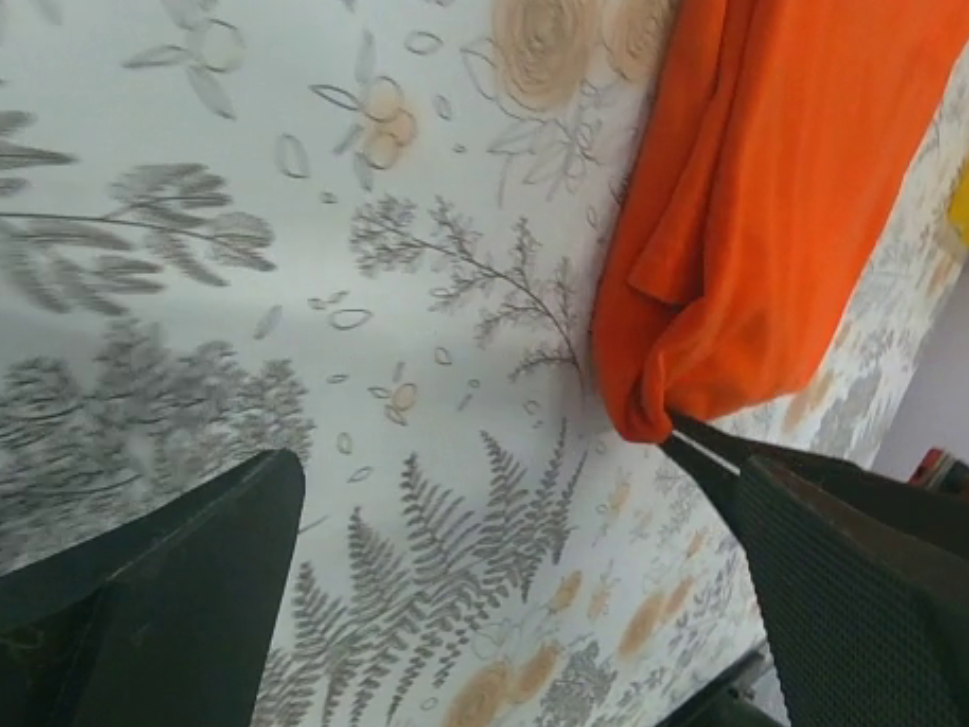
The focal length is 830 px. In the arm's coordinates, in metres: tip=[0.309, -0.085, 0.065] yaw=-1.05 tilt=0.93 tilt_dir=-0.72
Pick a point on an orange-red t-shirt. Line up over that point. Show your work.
Orange-red t-shirt: pixel (791, 174)
Going straight down, the gripper lands at: (321, 368)
Offset right in the picture: about 0.167 m
Offset up in the picture: about -0.002 m
Picture right, in the arm's axes = (cos(yaw), sin(yaw)) = (cos(-1.05), sin(-1.05)) = (0.498, -0.867)
Picture up, in the arm's axes = (-sin(yaw), cos(yaw)) = (0.867, 0.498)
Move = offset right * picture right + offset up * picture up = 0.167 * (0.498, -0.867) + (-0.002) * (0.867, 0.498) = (0.081, -0.146) m
Target = tip + move = (0.309, -0.085) + (0.081, -0.146) = (0.390, -0.231) m
Length of the move = sqrt(0.081^2 + (-0.146)^2) = 0.167 m
Lined up already (within 0.02 m)? 0.167 >= 0.02, so no
